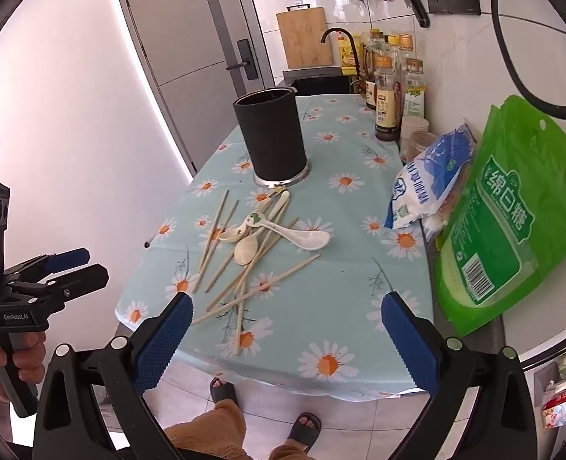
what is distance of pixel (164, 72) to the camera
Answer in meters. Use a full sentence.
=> Pixel (164, 72) has a depth from the camera of 1.205m.
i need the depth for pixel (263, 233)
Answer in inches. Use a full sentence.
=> From the lens, pixel (263, 233) is about 14.1in away.
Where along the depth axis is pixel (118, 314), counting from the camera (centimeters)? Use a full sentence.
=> The estimated depth of pixel (118, 314) from the camera is 30.5cm.
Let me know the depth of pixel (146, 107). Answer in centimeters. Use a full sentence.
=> Looking through the camera, pixel (146, 107) is about 135.8cm away.
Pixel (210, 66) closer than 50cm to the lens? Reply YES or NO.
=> NO
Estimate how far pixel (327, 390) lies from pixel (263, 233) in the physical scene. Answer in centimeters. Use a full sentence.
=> A string stretched from pixel (263, 233) to pixel (327, 390) would measure 24.2cm.
